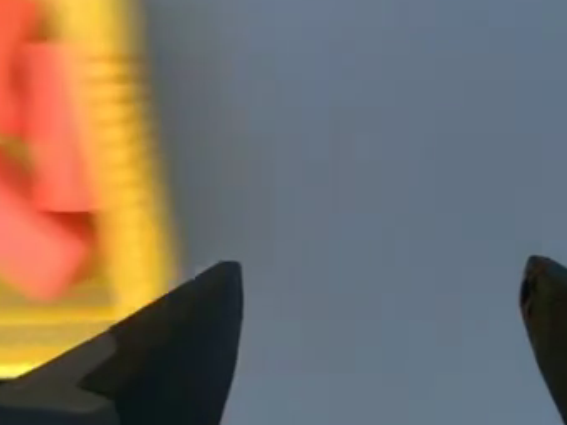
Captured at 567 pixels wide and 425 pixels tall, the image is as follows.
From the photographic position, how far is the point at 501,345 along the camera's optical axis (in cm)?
22.0

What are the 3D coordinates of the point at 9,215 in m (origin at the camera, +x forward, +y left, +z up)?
(0.220, 0.106, -0.001)

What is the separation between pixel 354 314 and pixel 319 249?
32mm

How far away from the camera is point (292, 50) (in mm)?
206

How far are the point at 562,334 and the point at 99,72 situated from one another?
0.156 metres

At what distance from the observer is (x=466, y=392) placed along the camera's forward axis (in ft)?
0.750

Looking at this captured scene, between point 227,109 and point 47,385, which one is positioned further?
point 227,109

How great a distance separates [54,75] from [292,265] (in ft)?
0.377

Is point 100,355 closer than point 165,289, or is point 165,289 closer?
point 100,355

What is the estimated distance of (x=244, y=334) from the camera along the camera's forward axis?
0.800ft

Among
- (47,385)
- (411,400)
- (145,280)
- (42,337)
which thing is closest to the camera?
(47,385)

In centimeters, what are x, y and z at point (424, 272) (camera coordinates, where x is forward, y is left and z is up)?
(21.8, -5.8, -2.5)

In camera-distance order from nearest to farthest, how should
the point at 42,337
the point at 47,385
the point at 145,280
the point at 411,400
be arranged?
the point at 47,385, the point at 145,280, the point at 42,337, the point at 411,400

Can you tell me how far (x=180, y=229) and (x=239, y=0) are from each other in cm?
9.7

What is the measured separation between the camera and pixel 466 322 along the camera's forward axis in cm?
22.0

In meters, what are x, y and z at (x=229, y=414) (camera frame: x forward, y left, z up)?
(0.257, 0.025, -0.094)

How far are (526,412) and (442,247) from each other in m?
0.083

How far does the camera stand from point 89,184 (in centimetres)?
20.3

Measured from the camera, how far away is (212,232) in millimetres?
234

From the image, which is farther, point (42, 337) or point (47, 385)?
point (42, 337)

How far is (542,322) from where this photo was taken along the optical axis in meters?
0.093

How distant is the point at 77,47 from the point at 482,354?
19.3 centimetres

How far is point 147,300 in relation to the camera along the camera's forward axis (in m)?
0.196
